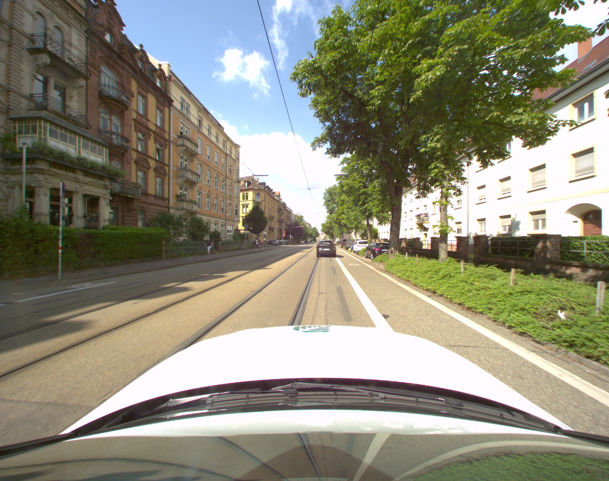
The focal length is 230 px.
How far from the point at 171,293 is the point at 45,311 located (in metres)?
2.31

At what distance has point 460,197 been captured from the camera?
80.4 feet

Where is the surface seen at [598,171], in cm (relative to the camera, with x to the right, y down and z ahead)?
(1525, -351, 1198)

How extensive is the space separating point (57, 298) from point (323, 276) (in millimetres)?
7969

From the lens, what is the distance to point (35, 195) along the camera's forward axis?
45.7 ft

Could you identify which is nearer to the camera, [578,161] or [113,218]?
[578,161]

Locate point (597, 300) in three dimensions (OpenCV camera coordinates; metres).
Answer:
(4.34, 0.91, 3.43)

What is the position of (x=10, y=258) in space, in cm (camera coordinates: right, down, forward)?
(-1106, 71, 844)

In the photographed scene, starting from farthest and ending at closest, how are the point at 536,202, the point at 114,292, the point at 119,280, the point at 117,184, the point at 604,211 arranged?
the point at 117,184 → the point at 536,202 → the point at 604,211 → the point at 119,280 → the point at 114,292

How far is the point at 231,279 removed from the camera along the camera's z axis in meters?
8.83

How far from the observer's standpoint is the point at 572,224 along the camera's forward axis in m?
13.6

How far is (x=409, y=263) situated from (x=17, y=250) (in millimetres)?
15175

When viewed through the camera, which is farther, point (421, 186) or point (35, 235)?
point (421, 186)

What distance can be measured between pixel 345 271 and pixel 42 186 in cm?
1714

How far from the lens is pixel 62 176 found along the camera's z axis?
44.4 ft

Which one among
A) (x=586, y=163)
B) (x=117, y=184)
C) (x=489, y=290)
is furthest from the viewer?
(x=117, y=184)

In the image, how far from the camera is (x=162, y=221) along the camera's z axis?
743 inches

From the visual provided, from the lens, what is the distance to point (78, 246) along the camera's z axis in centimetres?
1094

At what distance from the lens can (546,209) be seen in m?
14.9

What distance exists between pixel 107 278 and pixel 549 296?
538 inches

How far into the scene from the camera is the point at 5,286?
7.33 metres

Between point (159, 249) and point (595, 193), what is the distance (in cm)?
2610

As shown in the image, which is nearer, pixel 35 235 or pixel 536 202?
pixel 35 235
